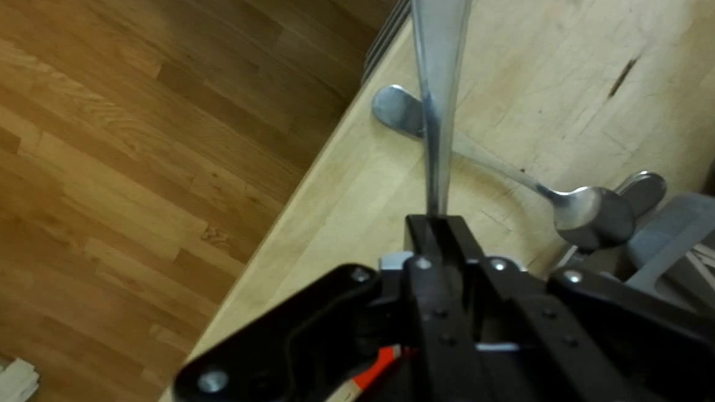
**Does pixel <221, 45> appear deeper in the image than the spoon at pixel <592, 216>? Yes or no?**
Yes

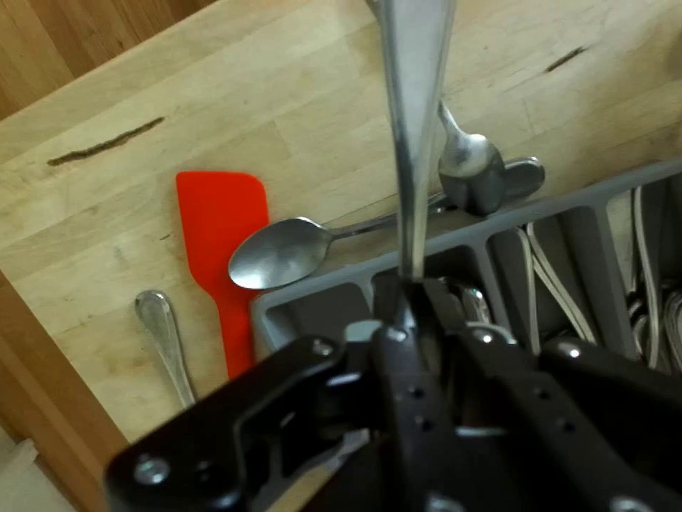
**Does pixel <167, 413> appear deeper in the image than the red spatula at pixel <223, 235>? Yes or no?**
Yes

